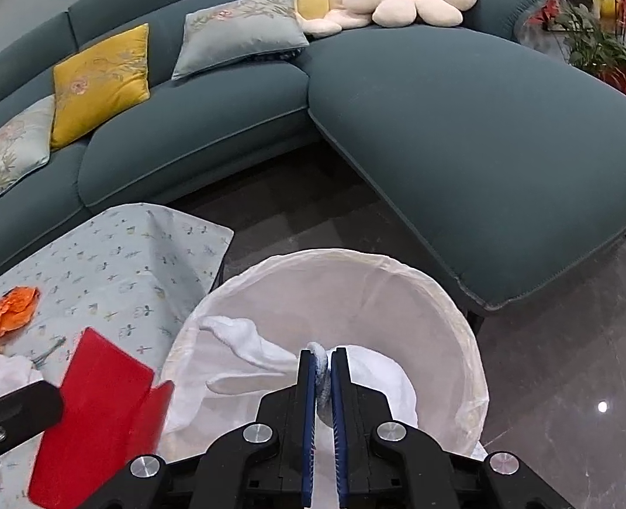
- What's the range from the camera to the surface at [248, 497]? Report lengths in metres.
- 0.062 metres.
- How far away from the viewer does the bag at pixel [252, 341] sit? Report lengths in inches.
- 5.4 inches or so.
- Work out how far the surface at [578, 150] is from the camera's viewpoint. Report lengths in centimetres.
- I'd estimate 47.4 centimetres.
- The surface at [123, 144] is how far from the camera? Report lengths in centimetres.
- The surface at [123, 144] sits about 84.7 centimetres away.
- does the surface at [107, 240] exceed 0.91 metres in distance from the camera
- nope
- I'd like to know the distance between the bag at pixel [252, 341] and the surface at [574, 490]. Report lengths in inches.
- About 28.5 inches, straight-line.
